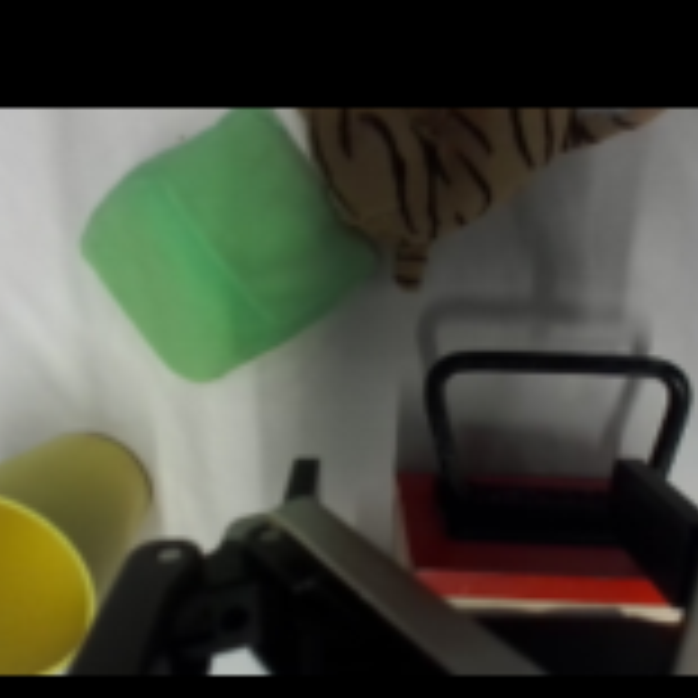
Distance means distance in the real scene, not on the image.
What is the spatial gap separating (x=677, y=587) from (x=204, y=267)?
18.2 cm

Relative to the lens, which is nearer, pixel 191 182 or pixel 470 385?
pixel 191 182

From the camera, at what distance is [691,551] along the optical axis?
110 mm

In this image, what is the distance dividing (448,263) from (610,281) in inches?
2.88

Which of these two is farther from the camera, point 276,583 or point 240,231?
point 240,231

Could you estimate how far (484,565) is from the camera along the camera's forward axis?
0.179 metres

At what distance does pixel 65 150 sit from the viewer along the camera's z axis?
24.2 cm

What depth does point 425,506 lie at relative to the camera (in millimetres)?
223

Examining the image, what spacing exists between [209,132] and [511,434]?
19.0cm

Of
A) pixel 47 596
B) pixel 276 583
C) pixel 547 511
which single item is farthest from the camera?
pixel 47 596

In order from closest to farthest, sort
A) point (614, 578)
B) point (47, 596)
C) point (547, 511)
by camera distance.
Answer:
1. point (614, 578)
2. point (547, 511)
3. point (47, 596)

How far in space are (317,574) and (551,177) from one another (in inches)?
8.12

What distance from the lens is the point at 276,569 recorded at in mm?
96

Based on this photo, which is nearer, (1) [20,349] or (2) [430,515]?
(2) [430,515]

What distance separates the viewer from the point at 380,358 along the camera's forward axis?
0.836 ft

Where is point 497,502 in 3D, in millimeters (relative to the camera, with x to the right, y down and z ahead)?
(59, 61, 210)

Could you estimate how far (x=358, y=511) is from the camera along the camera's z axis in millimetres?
270

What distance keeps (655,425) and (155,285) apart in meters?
0.235

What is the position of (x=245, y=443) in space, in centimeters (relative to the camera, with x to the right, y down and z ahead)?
(-5.1, 4.7, 26.5)

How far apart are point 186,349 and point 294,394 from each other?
57 mm

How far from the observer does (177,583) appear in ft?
0.301

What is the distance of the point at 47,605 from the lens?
0.236 meters

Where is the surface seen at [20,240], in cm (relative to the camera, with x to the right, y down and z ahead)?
(-14.6, -4.8, 25.0)
